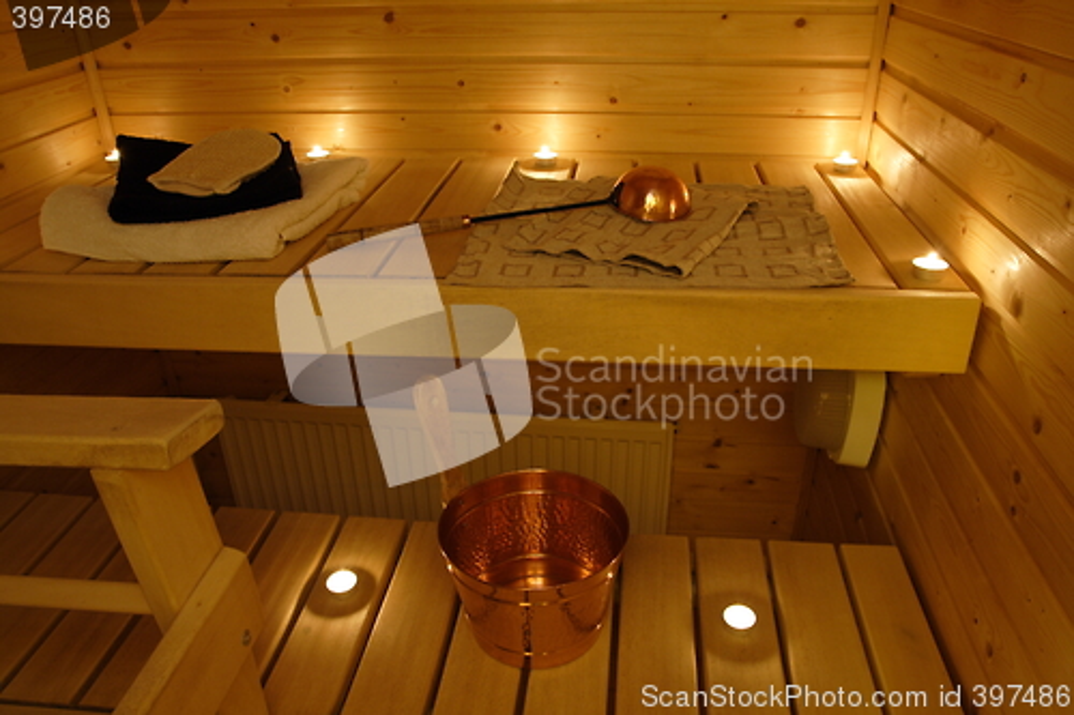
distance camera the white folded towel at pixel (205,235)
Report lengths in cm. The white folded towel at pixel (205,235) has a depth from the camera of 156 centimeters.
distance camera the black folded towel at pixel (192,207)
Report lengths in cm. The black folded towel at pixel (192,207) has a depth from the camera of 160 centimeters.
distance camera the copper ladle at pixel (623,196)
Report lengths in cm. The copper ladle at pixel (623,196) has a depth from the camera of 165 centimeters.
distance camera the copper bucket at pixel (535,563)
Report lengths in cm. The copper bucket at pixel (535,563) has a depth from the camera of 163 centimeters.
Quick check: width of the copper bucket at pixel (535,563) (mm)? The copper bucket at pixel (535,563) measures 248 millimeters across.
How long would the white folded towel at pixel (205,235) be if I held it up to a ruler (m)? The maximum extent of the white folded towel at pixel (205,235) is roughly 0.47 meters.
